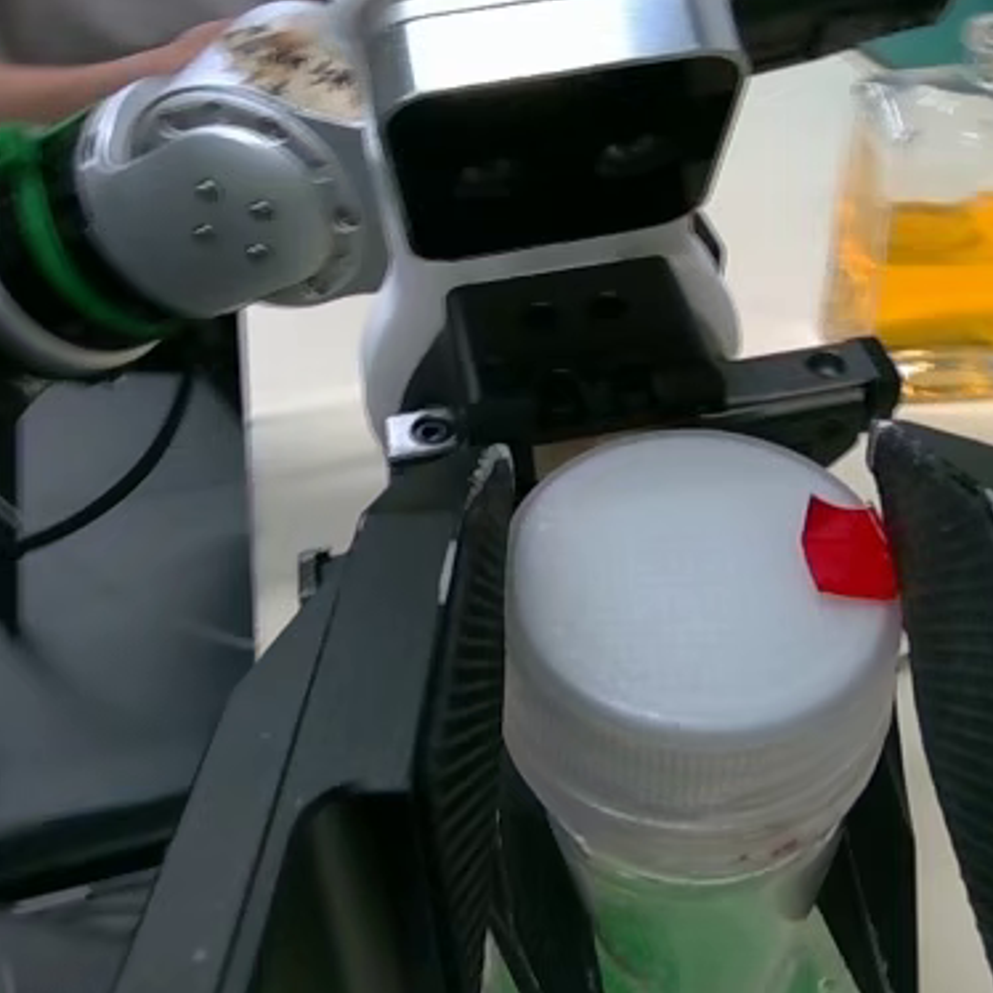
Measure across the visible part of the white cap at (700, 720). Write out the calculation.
Real size ≈ 4.5 cm
Opposite edges: (697, 877), (708, 431)
Size in pixels = √((708 - 697)² + (877 - 431)²) = 446 px
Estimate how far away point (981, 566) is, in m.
0.074
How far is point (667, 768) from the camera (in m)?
0.089
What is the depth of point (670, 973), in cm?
11.3
